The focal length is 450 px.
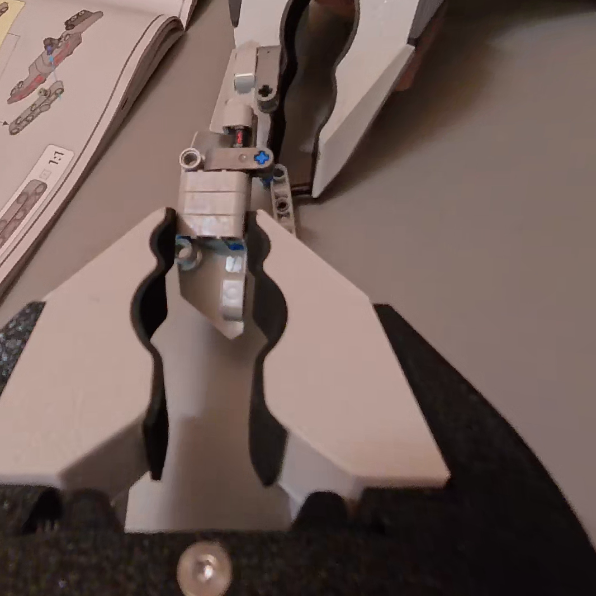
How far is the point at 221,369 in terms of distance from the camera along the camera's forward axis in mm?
171

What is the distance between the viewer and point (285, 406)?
0.249ft

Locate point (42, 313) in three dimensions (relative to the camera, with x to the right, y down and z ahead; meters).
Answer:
(-0.053, 0.003, 0.084)

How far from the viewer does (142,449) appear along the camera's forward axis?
0.227 ft

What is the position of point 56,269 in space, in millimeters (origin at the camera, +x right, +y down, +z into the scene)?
(-107, -13, 181)

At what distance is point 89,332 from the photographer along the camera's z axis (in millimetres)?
82

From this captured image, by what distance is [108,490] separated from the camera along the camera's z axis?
0.067m

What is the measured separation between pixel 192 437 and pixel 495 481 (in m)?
0.113

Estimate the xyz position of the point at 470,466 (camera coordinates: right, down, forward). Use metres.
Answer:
(0.023, 0.024, 0.073)

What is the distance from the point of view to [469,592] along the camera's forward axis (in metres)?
0.056

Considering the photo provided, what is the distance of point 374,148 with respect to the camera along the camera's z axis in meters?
0.211

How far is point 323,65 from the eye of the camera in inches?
9.04

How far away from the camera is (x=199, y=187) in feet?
0.464
